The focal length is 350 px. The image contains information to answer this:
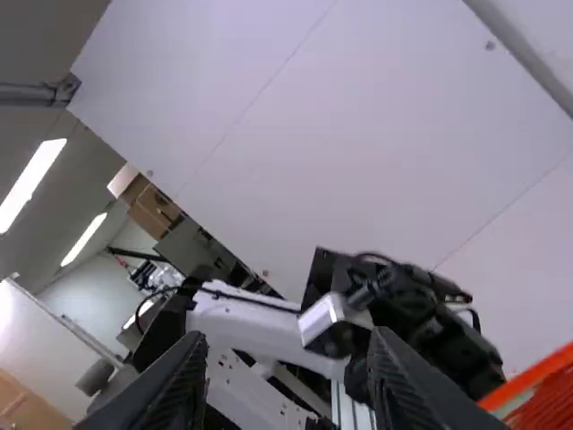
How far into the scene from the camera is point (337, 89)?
782mm

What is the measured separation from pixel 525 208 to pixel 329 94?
1.629ft

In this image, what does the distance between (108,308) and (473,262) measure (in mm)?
4058

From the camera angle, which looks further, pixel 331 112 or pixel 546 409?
pixel 331 112

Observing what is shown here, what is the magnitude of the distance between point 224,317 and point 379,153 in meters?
0.582

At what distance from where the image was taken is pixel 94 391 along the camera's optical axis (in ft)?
8.716

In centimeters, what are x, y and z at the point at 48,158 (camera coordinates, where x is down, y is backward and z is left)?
(-51.2, -291.6, 200.4)

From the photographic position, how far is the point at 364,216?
2.804ft

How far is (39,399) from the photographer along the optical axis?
3.558m

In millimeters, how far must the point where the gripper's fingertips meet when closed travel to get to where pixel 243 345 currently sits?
301

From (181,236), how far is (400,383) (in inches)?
81.67

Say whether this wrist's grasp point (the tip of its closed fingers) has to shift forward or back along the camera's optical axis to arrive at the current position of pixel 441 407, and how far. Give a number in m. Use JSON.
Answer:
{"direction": "back", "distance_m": 0.036}

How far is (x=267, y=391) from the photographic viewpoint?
0.452 m

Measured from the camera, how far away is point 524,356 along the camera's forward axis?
0.522m

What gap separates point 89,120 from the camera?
85.3 cm

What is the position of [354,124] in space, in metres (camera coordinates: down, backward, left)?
(-0.214, -0.799, -0.153)

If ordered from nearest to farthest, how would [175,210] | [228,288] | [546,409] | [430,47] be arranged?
[228,288] < [546,409] < [430,47] < [175,210]

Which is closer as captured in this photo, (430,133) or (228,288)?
(228,288)

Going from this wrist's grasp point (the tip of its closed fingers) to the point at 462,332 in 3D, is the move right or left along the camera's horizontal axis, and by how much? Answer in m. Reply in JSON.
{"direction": "right", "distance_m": 0.118}

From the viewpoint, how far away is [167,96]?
818mm

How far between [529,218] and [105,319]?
13.692 feet

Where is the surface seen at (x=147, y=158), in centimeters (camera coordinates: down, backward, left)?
(-15.1, -86.7, 34.8)

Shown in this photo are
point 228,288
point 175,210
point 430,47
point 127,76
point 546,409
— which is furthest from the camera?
point 175,210

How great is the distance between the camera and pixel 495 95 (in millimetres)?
756

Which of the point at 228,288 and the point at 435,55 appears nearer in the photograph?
the point at 228,288

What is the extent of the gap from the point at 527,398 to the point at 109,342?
4.164m

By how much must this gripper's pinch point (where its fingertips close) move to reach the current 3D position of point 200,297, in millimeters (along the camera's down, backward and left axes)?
(52, -291, 96)
